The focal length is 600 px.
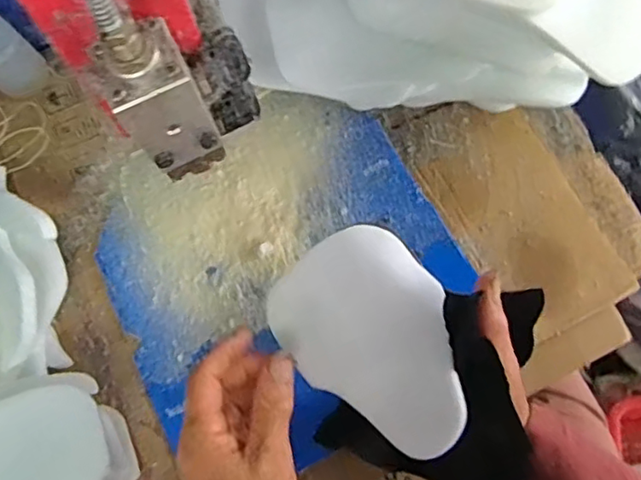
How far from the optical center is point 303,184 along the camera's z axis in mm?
561

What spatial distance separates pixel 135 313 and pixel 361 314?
0.828 ft

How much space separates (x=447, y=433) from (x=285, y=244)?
0.250 m

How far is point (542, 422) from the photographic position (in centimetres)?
38.7

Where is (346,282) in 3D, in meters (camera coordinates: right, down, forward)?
(0.016, 0.026, 0.369)

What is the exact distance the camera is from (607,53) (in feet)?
1.465

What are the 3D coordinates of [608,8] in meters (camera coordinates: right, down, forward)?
(0.216, -0.172, 0.444)

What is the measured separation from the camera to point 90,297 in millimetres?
546

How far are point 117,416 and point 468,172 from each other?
1.253 feet

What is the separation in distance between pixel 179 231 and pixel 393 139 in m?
0.222

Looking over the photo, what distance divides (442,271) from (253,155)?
208 mm

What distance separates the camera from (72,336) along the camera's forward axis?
20.90 inches

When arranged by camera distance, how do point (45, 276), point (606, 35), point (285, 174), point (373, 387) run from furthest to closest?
point (285, 174) > point (45, 276) > point (606, 35) > point (373, 387)

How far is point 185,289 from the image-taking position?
21.23 inches

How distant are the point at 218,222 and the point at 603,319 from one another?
0.358 m

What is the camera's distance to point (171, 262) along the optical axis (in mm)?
546

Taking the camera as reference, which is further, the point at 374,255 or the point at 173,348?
the point at 173,348

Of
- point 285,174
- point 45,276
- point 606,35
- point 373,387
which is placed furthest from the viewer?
point 285,174

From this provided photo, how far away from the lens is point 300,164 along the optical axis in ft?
1.861

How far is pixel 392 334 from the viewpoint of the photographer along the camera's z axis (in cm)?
36.4

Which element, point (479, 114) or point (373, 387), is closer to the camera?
point (373, 387)

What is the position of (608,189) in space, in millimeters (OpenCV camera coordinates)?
(275, -48, 565)
